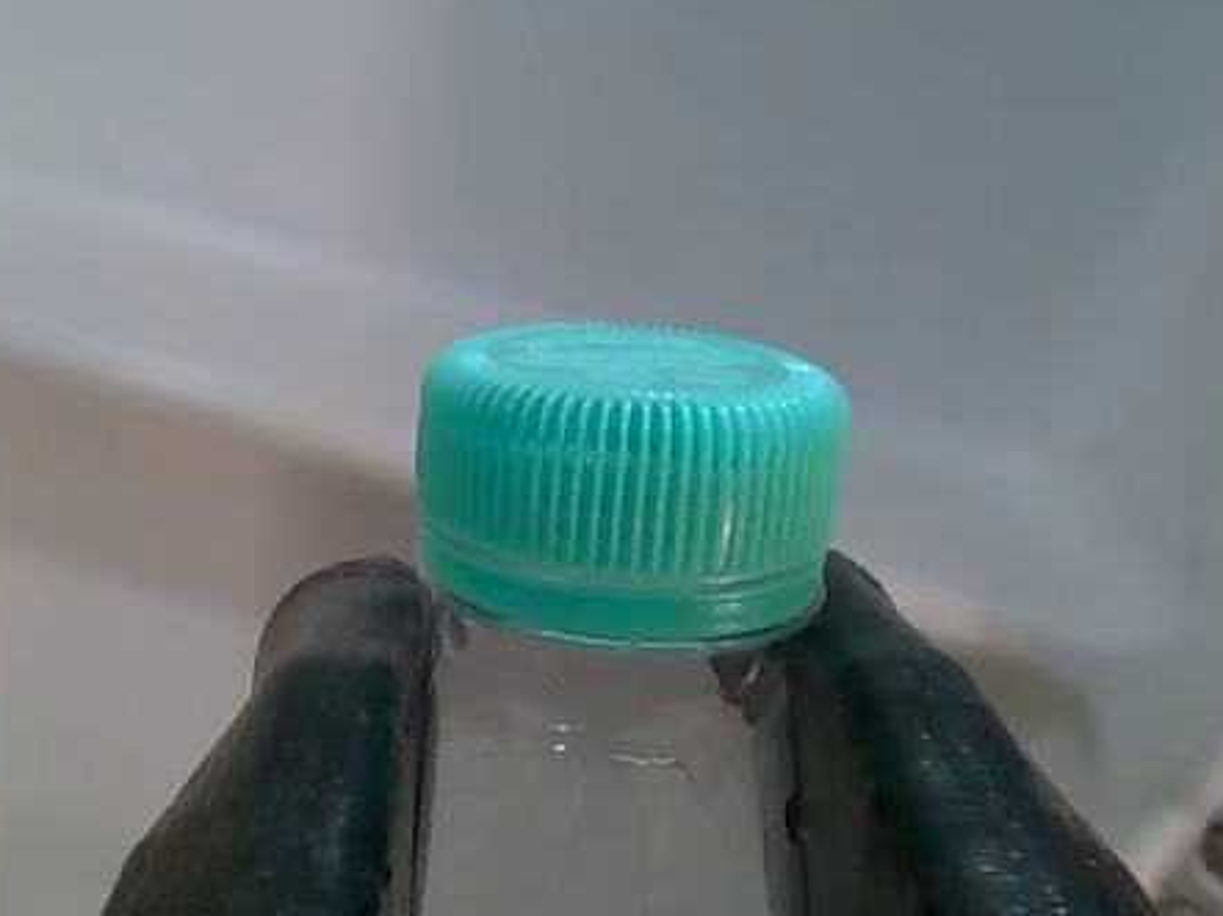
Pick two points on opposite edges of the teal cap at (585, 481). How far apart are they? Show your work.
True span ≈ 3.0 cm
Edges: (417, 468), (839, 503)
Apparent span = √((839 - 417)² + (503 - 468)²) = 423 px
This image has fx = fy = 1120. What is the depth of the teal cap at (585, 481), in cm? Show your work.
Distance from the camera = focal length × true span / apparent span = 1120 × 3.0 / 423 = 7.9 cm
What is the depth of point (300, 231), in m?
0.236
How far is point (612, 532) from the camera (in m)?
0.074
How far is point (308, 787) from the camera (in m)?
0.063
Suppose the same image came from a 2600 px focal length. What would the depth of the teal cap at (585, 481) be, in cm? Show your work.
Distance from the camera = focal length × true span / apparent span = 2600 × 3.0 / 423 = 18.4 cm
